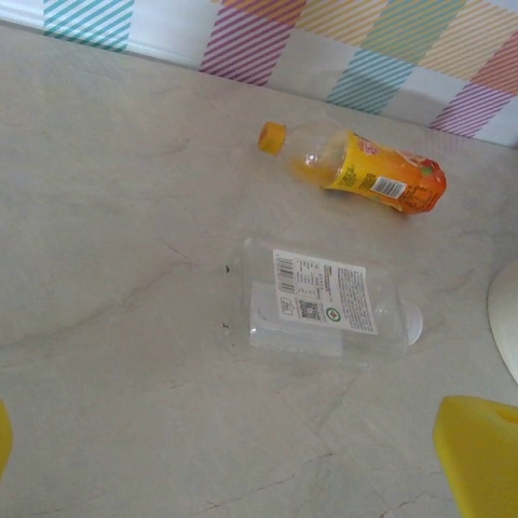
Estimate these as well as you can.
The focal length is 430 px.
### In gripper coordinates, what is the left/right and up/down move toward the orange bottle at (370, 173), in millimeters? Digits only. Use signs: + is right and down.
[+155, +36]

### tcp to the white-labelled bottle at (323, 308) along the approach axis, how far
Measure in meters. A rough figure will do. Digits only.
0.20

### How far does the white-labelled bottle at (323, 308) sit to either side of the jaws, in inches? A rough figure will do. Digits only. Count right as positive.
+3

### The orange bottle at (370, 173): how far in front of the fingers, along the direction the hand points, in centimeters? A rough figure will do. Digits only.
36

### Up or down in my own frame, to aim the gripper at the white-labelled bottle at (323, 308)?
down

